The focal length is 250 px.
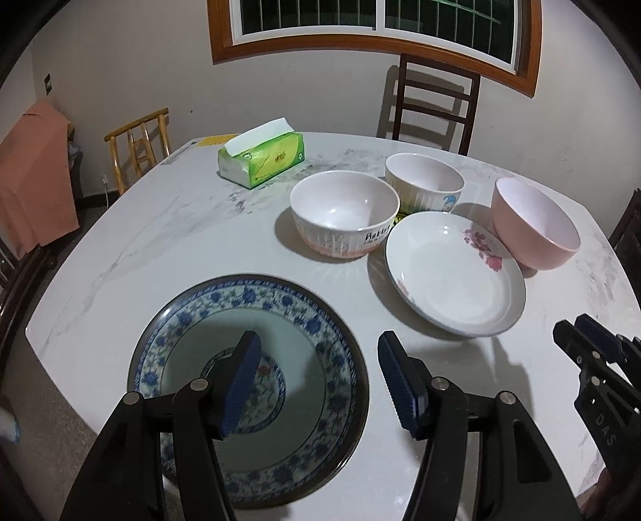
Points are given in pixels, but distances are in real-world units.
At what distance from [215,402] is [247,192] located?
360 millimetres

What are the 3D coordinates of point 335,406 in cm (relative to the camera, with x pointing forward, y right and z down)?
(16.0, 1.1, 9.8)

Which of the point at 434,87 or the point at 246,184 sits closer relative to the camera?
the point at 246,184

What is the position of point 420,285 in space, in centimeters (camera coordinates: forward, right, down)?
(24.6, 10.7, 1.4)

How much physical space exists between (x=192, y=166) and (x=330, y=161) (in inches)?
12.17

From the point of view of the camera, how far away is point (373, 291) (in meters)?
0.244

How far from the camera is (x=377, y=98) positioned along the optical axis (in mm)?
874

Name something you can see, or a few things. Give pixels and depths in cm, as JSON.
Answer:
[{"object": "blue-patterned plate", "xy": [281, 305], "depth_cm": 21.4}, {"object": "bench", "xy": [160, 241], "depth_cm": 30.6}]

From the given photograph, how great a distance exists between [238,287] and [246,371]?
0.140 meters

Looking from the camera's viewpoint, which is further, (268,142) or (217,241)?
(268,142)

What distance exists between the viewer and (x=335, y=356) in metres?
0.182

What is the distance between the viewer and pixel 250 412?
0.163m

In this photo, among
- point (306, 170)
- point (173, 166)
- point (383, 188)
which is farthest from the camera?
point (173, 166)

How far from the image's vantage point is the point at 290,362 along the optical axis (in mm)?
191

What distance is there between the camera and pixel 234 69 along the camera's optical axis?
81.7 cm

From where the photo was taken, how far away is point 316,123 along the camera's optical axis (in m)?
1.004

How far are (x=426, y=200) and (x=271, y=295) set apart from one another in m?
0.211

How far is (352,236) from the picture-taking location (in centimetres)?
21.7
